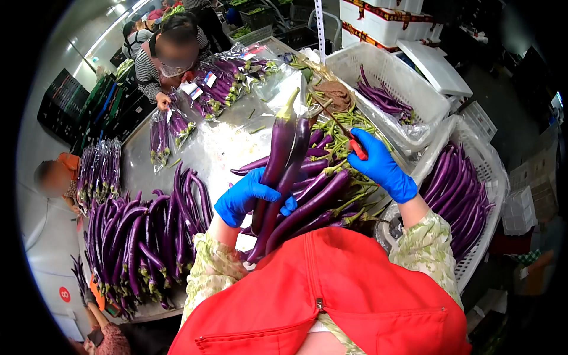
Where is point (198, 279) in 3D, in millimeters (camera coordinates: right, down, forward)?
(-181, 198, 274)

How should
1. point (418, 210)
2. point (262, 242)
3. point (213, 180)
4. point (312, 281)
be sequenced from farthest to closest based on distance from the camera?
point (213, 180)
point (262, 242)
point (418, 210)
point (312, 281)

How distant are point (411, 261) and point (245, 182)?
35.1 centimetres

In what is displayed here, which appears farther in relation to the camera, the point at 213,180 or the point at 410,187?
the point at 213,180

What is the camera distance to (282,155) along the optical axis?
270 millimetres

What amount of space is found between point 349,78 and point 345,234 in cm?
99.2

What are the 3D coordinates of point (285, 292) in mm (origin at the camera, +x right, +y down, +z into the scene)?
(-10, 147, 197)

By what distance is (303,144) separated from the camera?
289 mm

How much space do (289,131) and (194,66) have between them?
2.878 feet

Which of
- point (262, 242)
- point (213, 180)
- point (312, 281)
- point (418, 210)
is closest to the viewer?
point (312, 281)

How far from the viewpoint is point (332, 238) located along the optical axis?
0.35m

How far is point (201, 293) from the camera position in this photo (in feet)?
0.77

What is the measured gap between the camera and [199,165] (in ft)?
2.17

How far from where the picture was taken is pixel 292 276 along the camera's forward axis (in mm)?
233

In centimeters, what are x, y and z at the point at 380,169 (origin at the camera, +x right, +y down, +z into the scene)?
(15.2, -1.3, 29.0)

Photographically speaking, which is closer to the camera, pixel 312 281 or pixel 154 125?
pixel 312 281

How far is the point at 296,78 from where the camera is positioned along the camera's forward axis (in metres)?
0.71

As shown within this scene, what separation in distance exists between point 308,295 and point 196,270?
0.24m

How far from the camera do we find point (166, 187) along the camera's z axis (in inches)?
25.80

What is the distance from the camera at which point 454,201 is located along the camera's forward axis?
425 millimetres

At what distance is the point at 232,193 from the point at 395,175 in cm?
28.5

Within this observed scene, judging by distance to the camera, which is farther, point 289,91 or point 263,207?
point 289,91

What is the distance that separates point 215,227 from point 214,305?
0.15 m
